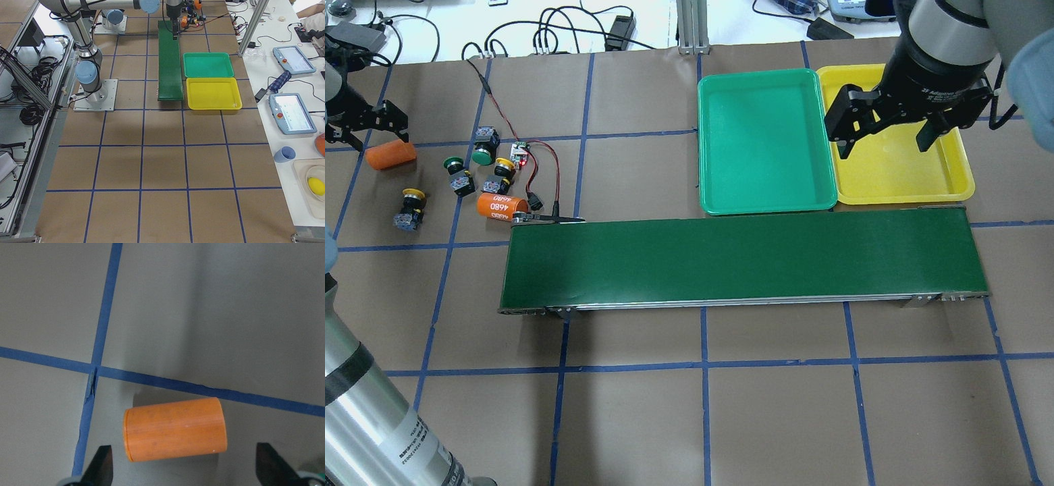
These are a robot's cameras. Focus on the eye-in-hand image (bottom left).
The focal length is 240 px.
how far left or right do the fingers have to go to be in line with the plain orange cylinder at (174, 429) left 0.005 m
As viewed from the wrist camera, by how much is the plain orange cylinder at (174, 429) above or below the gripper's line? up 0.005 m
How far ahead of the fingertips is the plain orange cylinder at (174, 429), measured along the gripper's pointing direction? ~0.022 m
